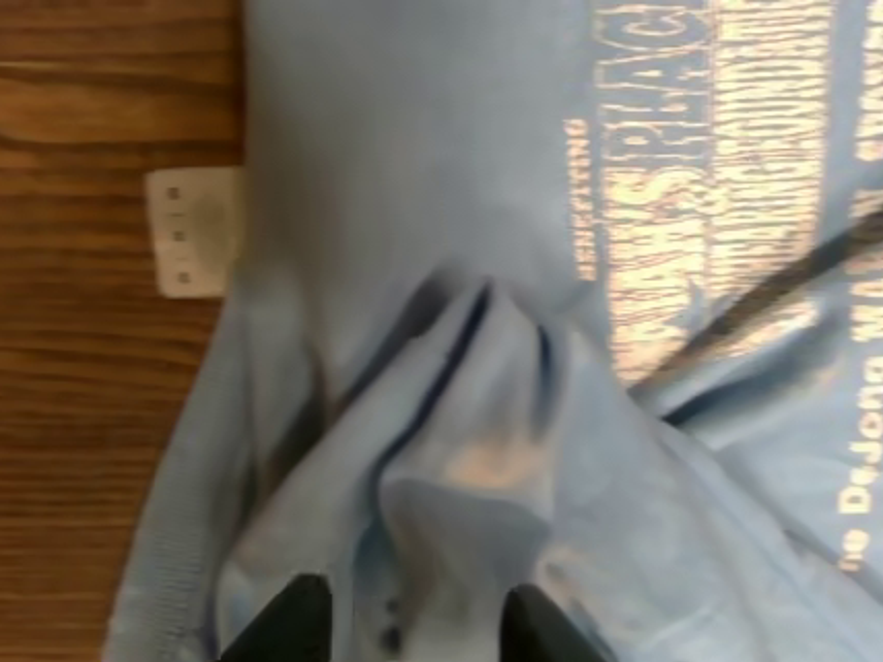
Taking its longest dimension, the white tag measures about 0.027 m.
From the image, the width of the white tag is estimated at 0.019 m.
